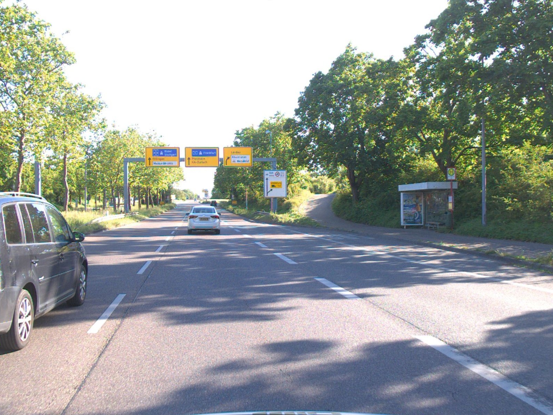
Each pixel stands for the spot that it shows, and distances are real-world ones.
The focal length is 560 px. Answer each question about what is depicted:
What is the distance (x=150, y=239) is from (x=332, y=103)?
720 inches

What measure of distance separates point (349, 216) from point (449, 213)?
1551cm

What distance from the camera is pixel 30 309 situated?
618 centimetres

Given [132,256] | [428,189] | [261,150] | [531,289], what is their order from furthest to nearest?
1. [261,150]
2. [428,189]
3. [132,256]
4. [531,289]

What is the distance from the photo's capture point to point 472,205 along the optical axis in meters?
30.4

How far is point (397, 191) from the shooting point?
125ft

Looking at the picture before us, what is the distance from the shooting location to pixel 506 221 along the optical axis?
23048 millimetres

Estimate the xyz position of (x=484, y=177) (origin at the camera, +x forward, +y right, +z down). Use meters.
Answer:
(28.02, 10.39, -1.40)

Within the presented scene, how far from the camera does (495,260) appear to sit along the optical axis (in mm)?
15875

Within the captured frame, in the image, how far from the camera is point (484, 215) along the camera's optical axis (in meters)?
24.8

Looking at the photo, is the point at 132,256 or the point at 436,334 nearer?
the point at 436,334

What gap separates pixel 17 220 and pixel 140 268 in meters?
7.15

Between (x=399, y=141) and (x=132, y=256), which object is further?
(x=399, y=141)

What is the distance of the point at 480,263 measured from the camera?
14912 mm

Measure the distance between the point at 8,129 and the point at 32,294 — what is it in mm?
24057

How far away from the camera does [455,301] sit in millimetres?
9095

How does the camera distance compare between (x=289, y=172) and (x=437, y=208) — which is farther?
(x=289, y=172)

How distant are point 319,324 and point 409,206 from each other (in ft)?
89.8

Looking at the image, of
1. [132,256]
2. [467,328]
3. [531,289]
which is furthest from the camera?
[132,256]

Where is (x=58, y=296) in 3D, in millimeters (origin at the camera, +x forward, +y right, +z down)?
(7164, -2812, 1095)

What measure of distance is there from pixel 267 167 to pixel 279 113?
6016mm

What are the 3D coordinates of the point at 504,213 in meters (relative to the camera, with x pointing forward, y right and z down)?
(24.61, 10.00, 0.26)

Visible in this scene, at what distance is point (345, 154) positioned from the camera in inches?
1499
